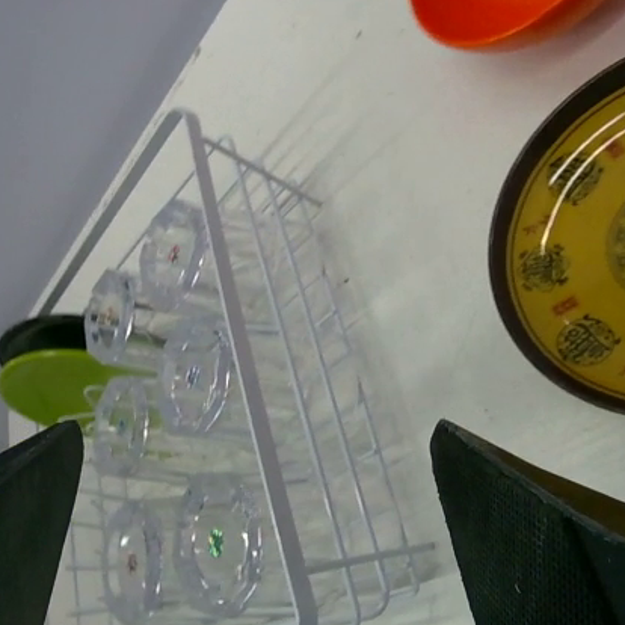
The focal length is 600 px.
With x increasing rightward, is the step dx from the amber plate near x=610, y=227 to the image centre positive?
1. no
2. yes
Answer: 1
Splitting the image down the middle, would the left piece hold less or more of the orange bowl near x=468, y=3 than the right piece?
1. less
2. more
Answer: 1
To remove the orange bowl near x=468, y=3 from the shot by discarding one half, right or left, which half goes?
1. left
2. right
Answer: 2
